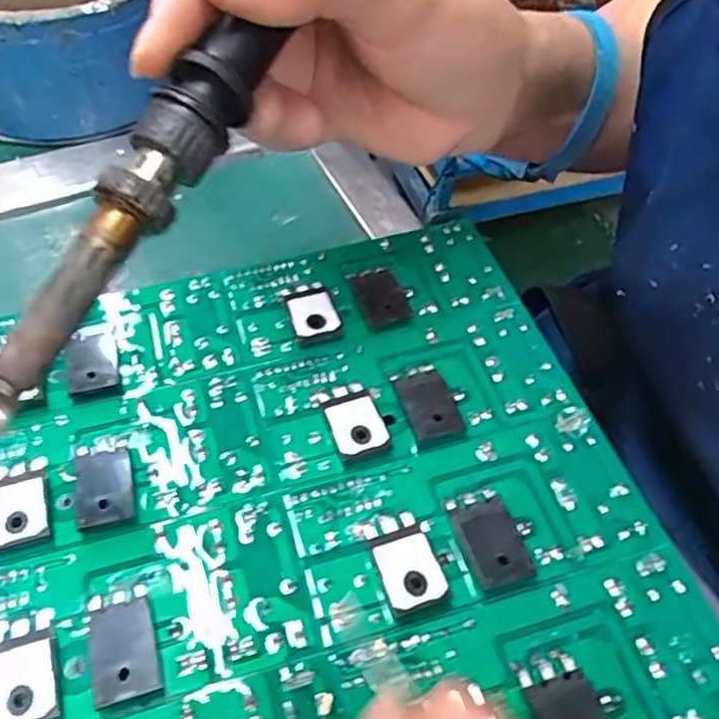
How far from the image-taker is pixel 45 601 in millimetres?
172

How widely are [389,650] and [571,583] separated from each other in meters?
0.05

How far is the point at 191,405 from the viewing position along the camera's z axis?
0.21 m

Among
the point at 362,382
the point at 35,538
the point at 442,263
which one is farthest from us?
the point at 442,263

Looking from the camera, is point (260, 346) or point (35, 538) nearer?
point (35, 538)

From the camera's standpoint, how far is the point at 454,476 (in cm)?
19.8

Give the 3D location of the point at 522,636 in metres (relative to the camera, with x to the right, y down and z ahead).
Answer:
(0.040, 0.068, 0.173)

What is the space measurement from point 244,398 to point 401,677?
0.09 m

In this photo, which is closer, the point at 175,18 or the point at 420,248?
the point at 175,18

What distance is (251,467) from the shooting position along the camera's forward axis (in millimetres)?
196

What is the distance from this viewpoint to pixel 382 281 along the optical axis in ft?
0.77

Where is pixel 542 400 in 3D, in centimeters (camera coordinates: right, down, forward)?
(5.6, 1.2, 21.4)

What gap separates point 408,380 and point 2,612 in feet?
0.41

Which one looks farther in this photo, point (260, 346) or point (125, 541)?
point (260, 346)

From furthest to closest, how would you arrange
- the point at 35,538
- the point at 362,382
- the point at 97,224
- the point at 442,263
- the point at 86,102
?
the point at 86,102 → the point at 442,263 → the point at 362,382 → the point at 35,538 → the point at 97,224

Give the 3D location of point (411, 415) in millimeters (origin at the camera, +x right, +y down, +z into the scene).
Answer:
(15, 16, 203)

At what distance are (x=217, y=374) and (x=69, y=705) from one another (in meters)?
0.10

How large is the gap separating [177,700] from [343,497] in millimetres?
65

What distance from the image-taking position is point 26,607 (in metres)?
0.17

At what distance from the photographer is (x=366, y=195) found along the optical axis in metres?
0.31

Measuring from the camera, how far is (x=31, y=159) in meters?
0.30

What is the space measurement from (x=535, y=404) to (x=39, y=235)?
0.21 metres

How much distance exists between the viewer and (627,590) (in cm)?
18.1
